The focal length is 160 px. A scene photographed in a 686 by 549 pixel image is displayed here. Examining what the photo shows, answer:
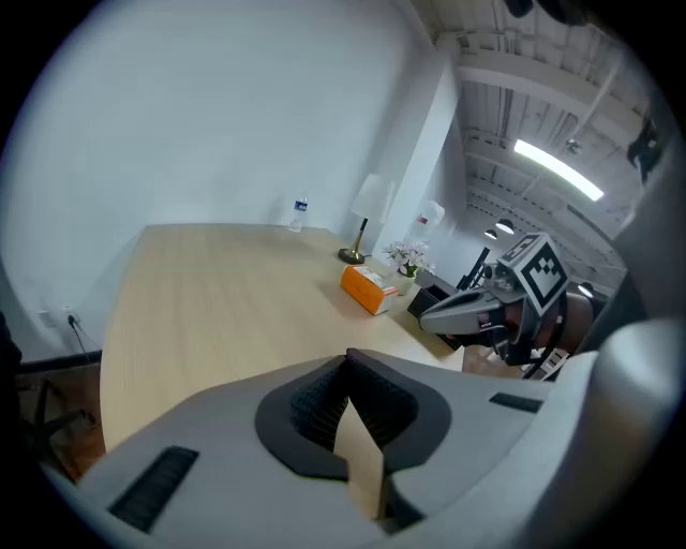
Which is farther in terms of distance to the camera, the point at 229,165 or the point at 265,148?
the point at 265,148

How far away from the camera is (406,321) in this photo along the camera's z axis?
456 mm

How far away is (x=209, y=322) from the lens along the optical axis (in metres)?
0.229

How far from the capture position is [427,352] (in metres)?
0.362

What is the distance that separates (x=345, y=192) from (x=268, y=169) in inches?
21.03

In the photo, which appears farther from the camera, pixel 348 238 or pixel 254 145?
pixel 348 238

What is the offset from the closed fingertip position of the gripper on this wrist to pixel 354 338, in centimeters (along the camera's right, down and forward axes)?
(1.4, 8.5, 22.2)

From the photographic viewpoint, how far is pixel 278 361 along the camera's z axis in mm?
227

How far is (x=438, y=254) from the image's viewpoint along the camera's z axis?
13.582ft

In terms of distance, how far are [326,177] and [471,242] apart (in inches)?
181.80

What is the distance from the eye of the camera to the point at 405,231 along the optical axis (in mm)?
1453

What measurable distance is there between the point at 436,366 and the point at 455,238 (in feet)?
15.772

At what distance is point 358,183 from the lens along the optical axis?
104.7 centimetres

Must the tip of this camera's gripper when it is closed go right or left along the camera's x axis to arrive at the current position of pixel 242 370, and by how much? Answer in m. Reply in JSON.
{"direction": "left", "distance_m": 0.154}

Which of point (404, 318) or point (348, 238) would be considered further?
point (348, 238)

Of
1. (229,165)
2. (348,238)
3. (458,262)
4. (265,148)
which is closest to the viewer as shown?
(229,165)

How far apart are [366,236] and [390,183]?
69.0 cm

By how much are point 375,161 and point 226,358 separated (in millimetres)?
1328

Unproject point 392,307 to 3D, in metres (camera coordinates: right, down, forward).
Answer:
(0.155, 0.106, 0.496)

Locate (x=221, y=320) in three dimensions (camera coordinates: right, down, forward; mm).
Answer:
(-221, 83, 245)

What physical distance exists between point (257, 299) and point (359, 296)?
0.265 metres

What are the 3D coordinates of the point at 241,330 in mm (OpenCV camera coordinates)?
(-178, 99, 246)

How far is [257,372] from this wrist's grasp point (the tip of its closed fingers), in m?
0.185

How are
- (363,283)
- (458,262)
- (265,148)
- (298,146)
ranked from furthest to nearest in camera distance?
(458,262) → (298,146) → (265,148) → (363,283)

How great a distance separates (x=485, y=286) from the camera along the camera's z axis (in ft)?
0.605

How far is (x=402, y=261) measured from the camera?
53.2cm

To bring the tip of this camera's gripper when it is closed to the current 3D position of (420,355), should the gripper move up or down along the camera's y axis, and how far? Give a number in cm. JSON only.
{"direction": "down", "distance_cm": 14.3}
